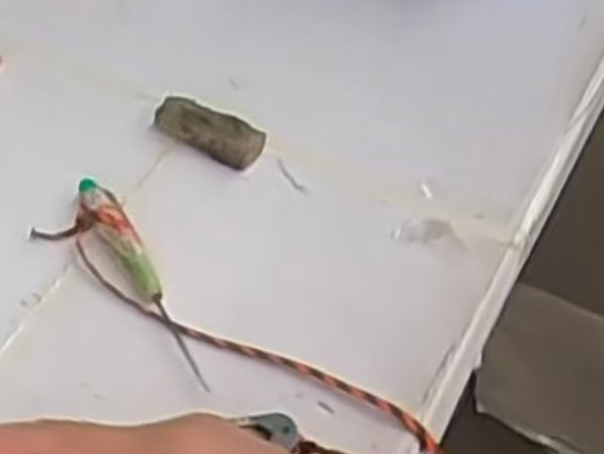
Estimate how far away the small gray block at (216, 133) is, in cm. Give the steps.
Endpoints: (158, 105), (260, 157)
Actual size: about 5.3 cm
Size in pixels = sqrt((260 - 158)^2 + (157 - 105)^2) = 114 px
Focal length: about 1060 px
Distance from the camera = focal length * actual size / size in pixels = 1060 * 5.3 / 114 = 49.3 cm
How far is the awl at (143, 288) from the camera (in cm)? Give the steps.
Endpoints: (77, 215), (209, 389)
Actual size: about 8.8 cm
Size in pixels = sqrt((209 - 77)^2 + (389 - 215)^2) = 218 px
Distance from the camera = focal length * actual size / size in pixels = 1060 * 8.8 / 218 = 42.8 cm
